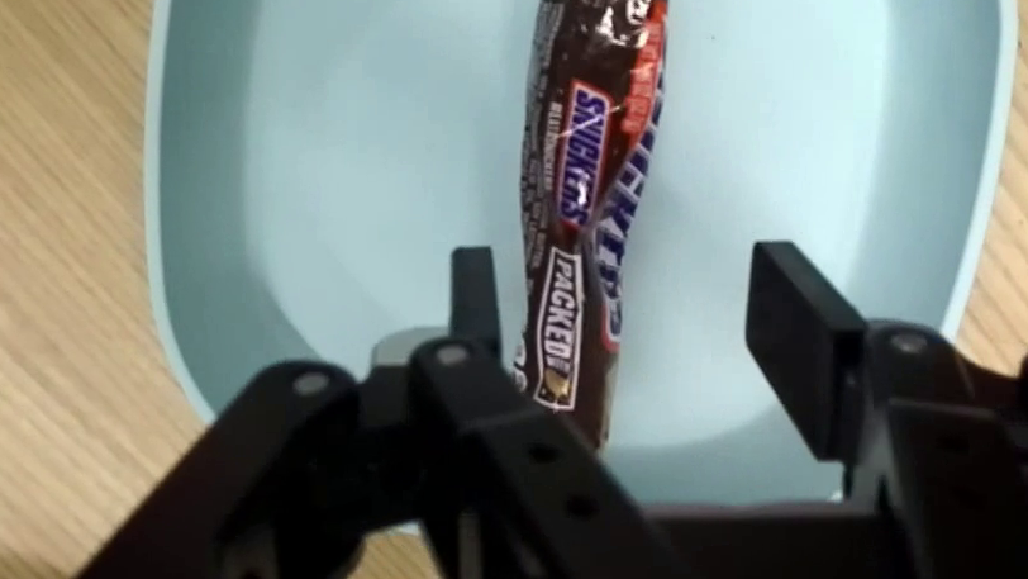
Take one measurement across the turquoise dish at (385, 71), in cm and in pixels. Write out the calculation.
Physical size ~ 18.4 cm
Edges: (151, 97), (994, 146)
Size in the image = sqrt((994 - 151)**2 + (146 - 97)**2) = 844 px
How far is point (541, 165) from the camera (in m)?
0.202
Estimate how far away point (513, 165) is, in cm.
23.5
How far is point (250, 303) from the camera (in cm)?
24.1
